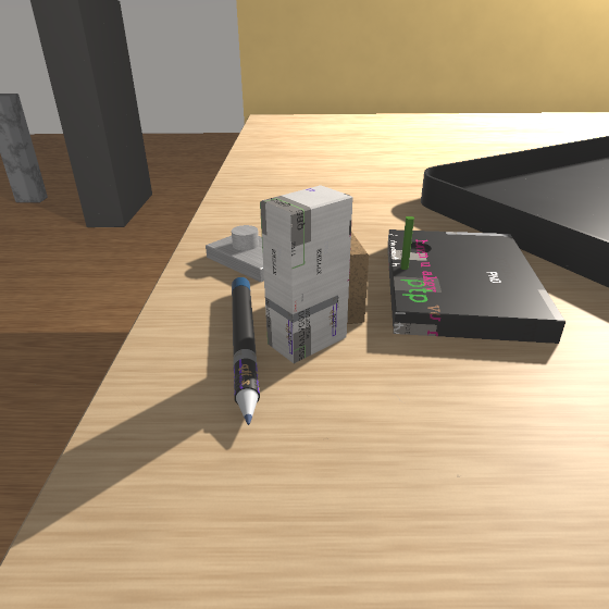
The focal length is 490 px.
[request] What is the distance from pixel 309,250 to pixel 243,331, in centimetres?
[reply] around 6 cm
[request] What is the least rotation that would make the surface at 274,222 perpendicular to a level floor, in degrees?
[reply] around 0 deg
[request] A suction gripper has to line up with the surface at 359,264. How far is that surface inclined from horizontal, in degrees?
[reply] around 90 deg
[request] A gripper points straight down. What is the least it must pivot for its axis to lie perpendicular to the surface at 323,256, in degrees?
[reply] around 90 deg
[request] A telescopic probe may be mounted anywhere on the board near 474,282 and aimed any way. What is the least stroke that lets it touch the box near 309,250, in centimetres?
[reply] around 3 cm
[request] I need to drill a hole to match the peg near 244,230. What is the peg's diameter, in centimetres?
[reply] around 2 cm
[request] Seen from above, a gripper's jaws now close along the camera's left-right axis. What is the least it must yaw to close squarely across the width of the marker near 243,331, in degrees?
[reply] around 8 deg
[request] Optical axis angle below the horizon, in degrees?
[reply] around 31 deg
